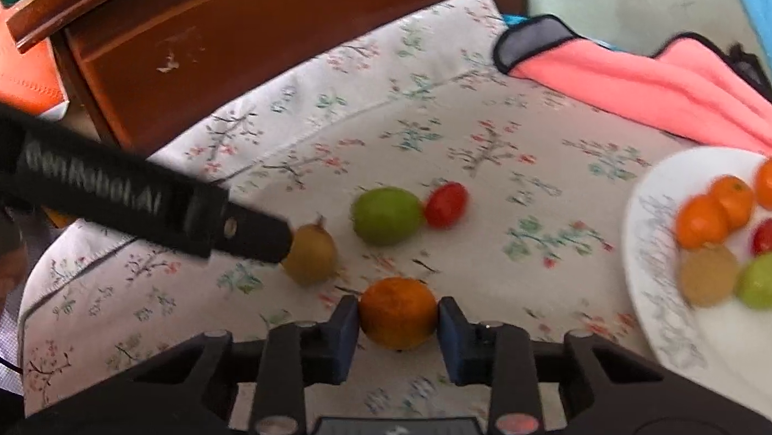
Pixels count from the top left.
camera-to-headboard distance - 0.246 metres
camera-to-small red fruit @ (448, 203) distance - 0.205 metres
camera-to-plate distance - 0.127 metres
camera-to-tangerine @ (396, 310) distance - 0.132 metres
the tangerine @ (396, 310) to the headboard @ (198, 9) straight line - 0.254 metres
